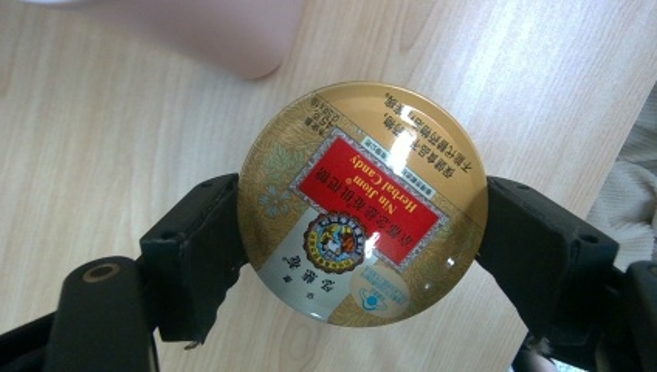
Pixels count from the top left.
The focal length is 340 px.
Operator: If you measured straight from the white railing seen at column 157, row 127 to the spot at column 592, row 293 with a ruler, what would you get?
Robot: I can't see the white railing here.
